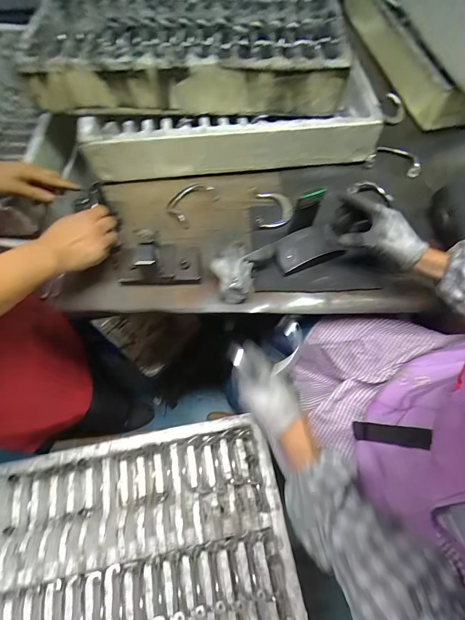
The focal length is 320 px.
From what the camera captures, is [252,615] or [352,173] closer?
[252,615]

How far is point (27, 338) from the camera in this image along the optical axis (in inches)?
20.93

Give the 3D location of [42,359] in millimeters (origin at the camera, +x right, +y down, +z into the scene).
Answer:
(-338, 87, 565)

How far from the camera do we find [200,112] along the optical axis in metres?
0.567

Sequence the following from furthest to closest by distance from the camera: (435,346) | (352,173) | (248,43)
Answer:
(352,173)
(248,43)
(435,346)

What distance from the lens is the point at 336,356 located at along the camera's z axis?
0.563 m

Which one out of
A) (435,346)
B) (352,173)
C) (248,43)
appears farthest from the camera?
(352,173)

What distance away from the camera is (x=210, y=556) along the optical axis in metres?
0.580

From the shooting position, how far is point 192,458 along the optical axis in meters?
0.645

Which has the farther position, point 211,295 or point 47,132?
point 47,132

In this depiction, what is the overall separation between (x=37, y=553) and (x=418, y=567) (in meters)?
0.609

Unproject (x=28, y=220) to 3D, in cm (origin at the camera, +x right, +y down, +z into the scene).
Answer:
(-38.8, -16.9, 60.5)

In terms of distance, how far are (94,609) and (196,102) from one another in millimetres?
880

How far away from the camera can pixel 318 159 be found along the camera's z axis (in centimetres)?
63.0

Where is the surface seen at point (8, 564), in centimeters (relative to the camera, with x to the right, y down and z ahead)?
(-38.7, 44.0, 55.1)

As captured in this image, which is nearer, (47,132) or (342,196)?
(342,196)

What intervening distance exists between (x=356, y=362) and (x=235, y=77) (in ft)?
1.681

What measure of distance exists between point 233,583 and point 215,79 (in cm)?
85.3

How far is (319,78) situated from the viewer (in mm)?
509

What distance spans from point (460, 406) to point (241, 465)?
46.5cm

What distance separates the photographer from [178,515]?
1.930 ft

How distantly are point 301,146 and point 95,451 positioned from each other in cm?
70.9

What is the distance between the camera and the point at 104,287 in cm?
52.2
